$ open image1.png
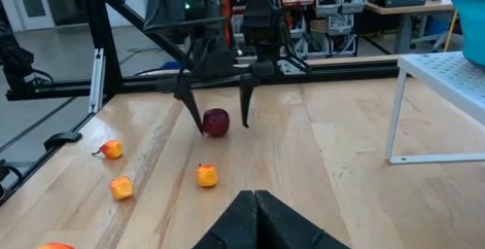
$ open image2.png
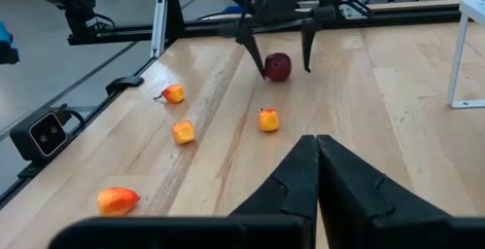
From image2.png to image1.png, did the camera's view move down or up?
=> up
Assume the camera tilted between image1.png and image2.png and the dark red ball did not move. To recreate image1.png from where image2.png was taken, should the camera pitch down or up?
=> up
